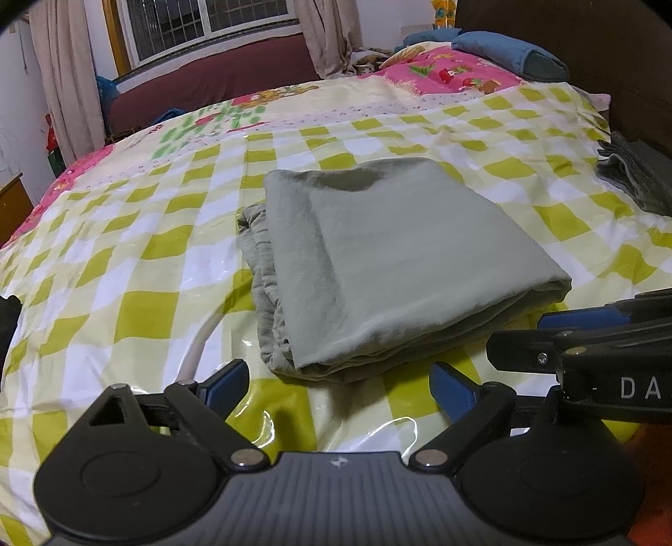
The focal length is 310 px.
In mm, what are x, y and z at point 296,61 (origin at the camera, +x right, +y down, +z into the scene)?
(-289, -1588, 1704)

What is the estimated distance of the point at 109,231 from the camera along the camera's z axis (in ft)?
1.173

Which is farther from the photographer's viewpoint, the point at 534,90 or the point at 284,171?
the point at 534,90

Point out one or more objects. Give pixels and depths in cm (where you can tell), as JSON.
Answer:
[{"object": "grey-green pants", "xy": [391, 260], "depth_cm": 20.9}, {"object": "checked bedspread", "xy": [138, 269], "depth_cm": 27.4}, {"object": "dark headboard", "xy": [589, 37]}, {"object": "dark grey garment", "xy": [634, 176]}]

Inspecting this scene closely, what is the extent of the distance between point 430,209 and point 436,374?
16.0 cm

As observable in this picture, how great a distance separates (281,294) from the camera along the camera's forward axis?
0.185 m

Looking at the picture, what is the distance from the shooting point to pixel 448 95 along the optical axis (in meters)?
0.652

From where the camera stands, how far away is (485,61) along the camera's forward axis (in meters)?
0.662

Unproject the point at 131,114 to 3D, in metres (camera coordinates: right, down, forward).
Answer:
(-1.520, -1.313, 1.635)

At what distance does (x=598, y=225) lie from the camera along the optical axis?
0.845ft

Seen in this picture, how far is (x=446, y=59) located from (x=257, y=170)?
766 millimetres

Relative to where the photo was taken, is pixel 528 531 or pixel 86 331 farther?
pixel 86 331

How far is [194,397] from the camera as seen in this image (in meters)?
0.086

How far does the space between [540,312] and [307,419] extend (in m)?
0.177

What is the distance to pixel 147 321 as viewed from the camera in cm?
22.3

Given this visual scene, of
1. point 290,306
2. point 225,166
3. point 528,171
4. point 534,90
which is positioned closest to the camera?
point 290,306

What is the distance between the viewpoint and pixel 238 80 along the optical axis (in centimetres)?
170.6

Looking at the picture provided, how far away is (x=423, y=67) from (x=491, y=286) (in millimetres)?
954
